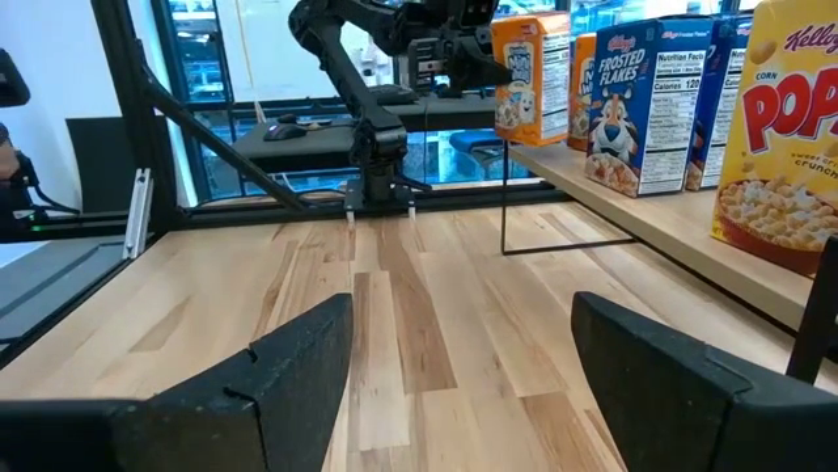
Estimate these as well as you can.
> How far must the end effector travel sideways and vertically to aim directly at the orange box near (585, 39), in metres? Number only. Use signs: + is left and up.
(-0.160, 0.095)
> If the end effector travels 0.1 m straight along where it's pointed, does it stop short of the carton near (731, 26)?
yes
> What is the remaining forward travel for the fingers to reach the orange box near (585, 39), in metres? Number only.
0.406
> How deep is the yellow cereal box near (775, 215) relative to the fingertips, in the gripper's pointing direction, in metres? Number only.
0.098
